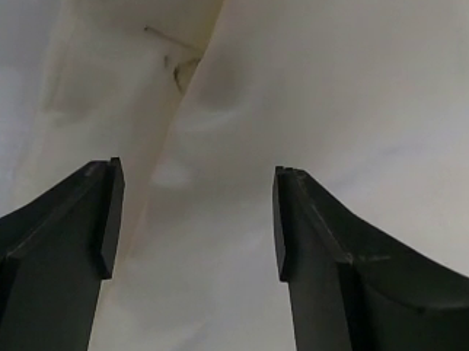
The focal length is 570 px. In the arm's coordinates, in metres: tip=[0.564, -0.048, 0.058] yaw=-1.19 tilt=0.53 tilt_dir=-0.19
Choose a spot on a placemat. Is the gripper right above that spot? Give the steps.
Placemat: at (407, 51)
Spot straight below the gripper: (168, 130)
Error right in the image ~ 0.080 m
Error up in the image ~ 0.017 m
Image right, in the arm's axes = (cos(yaw), sin(yaw)) = (cos(-1.19), sin(-1.19)) = (0.372, -0.928)
Image up, in the arm's axes = (-sin(yaw), cos(yaw)) = (0.928, 0.372)
Move = error right * image right + error up * image up = 0.080 * (0.372, -0.928) + 0.017 * (0.928, 0.372) = (0.046, -0.068) m
Goal = tip + move = (0.564, -0.048) + (0.046, -0.068) = (0.610, -0.116) m
Distance to move = sqrt(0.046**2 + (-0.068)**2) = 0.082 m
Lined up (within 0.02 m)? 0.082 >= 0.02, so no
